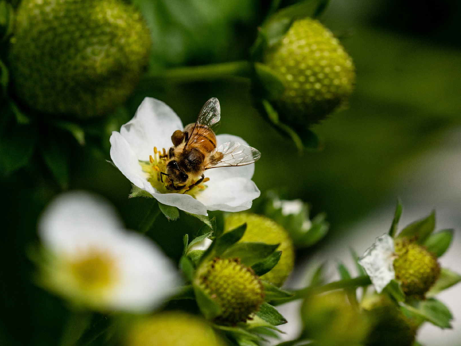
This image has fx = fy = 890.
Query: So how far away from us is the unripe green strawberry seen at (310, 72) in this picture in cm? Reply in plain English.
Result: The unripe green strawberry seen at (310, 72) has a depth from the camera of 13.6cm.
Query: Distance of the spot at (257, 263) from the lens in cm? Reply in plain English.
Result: The distance from the camera to the spot at (257, 263) comes out to 11.3cm.
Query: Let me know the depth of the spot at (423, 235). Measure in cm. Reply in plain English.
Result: The distance from the camera to the spot at (423, 235) is 12.7cm.
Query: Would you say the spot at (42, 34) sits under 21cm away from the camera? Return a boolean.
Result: True
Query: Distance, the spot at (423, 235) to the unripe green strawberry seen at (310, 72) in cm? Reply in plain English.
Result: distance from the spot at (423, 235) to the unripe green strawberry seen at (310, 72) is roughly 3.0cm
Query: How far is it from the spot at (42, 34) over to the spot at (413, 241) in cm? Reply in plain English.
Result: Between the spot at (42, 34) and the spot at (413, 241), the distance is 6.1cm.
